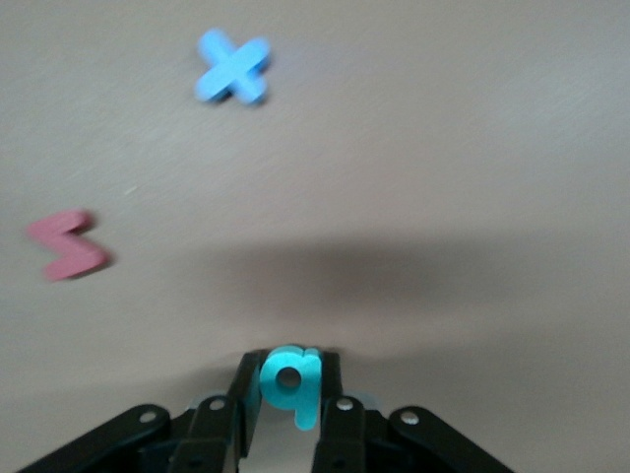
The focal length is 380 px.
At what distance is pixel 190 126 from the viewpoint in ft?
0.510

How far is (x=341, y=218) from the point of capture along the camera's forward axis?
0.162 meters

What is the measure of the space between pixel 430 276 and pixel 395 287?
16mm

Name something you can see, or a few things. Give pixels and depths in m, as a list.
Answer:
- red letter [68,245]: 0.148 m

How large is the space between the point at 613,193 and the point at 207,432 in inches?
7.42

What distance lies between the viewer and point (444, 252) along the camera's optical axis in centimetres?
16.5

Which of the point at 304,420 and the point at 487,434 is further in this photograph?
the point at 487,434

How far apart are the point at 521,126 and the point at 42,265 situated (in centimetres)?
21.0

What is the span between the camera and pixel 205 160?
0.514 ft

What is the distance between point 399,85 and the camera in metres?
0.159

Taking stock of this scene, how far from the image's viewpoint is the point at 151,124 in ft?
0.507

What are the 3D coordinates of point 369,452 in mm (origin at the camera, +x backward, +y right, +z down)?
(-106, 15, 60)

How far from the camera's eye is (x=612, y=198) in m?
0.168

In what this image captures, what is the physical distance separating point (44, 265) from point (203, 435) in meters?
0.106

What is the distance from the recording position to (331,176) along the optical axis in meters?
0.160

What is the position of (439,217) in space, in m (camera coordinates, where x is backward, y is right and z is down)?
(-0.164, 0.053, -0.009)
